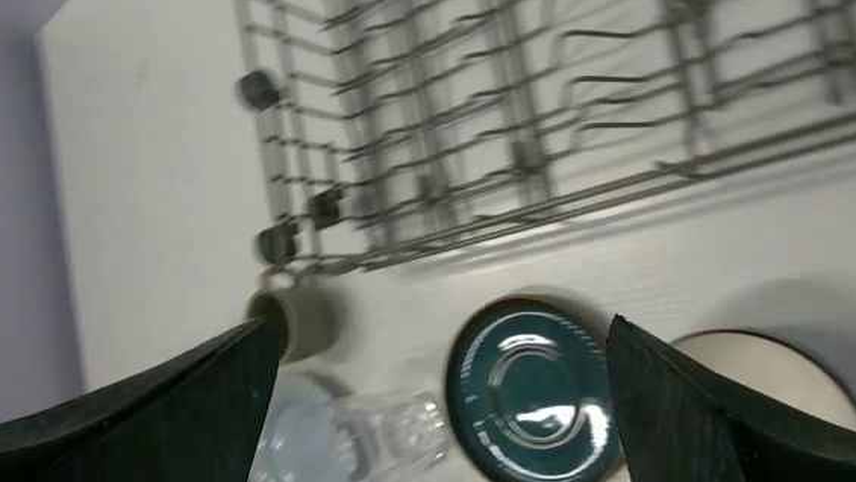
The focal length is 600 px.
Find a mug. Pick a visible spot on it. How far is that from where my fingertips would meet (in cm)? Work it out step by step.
Where the fingertips would meet: at (438, 335), depth ~ 14.9 cm
Mug: at (299, 312), depth ~ 48.3 cm
Ahead = object depth - fingertip depth = 48.3 - 14.9 = 33.4 cm
Right of the fingertips ~ -12.5 cm
Down from the fingertips ~ 2.3 cm
Distance = sqrt(ahead**2 + right**2 + down**2) = sqrt(33.4**2 + (-12.5)**2 + 2.3**2) = 35.7 cm
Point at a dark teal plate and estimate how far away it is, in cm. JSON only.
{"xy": [527, 381], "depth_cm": 41.3}
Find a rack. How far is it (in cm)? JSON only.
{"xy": [476, 73], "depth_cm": 43.0}
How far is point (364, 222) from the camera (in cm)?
49.6
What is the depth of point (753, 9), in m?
0.327
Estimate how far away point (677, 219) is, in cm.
35.7
